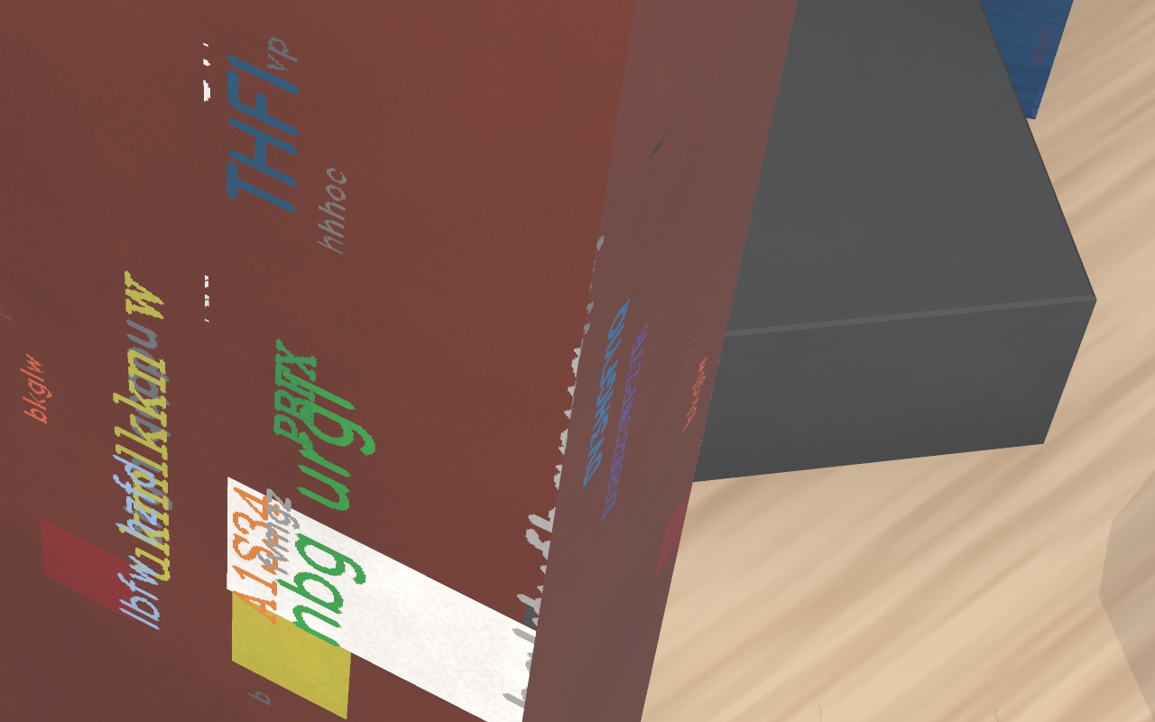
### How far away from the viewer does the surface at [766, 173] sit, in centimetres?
57.9

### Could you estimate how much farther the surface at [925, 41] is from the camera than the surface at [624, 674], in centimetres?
12.2

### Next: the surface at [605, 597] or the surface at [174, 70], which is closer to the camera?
surface at [174, 70]

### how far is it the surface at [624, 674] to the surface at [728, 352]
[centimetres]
9.3

